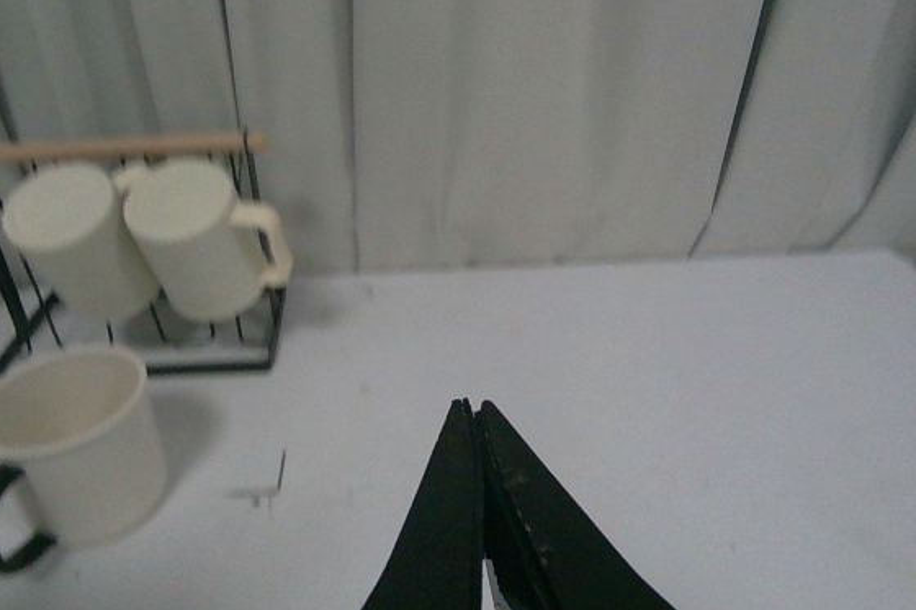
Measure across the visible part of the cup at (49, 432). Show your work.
Physical span ≈ 11.5 cm
Endpoints: (34, 358), (74, 547)
Span in the image = √((74 − 34)² + (547 − 358)²) = 193 px
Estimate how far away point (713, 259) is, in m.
0.665
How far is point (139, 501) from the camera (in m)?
0.391
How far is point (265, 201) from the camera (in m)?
0.595
